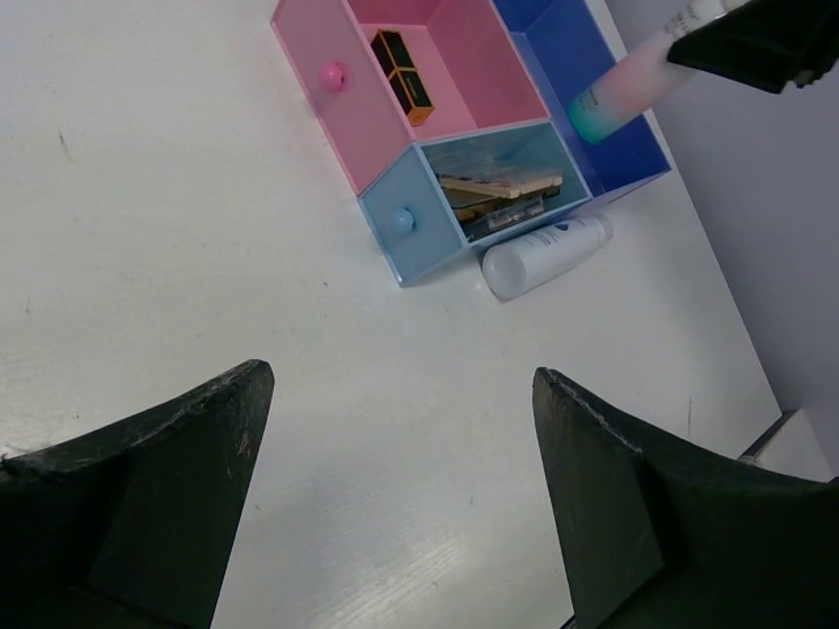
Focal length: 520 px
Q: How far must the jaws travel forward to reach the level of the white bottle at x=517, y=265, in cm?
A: 20.6
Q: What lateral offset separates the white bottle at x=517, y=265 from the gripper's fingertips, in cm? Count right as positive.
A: +8.0
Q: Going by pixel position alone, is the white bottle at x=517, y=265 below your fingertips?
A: no
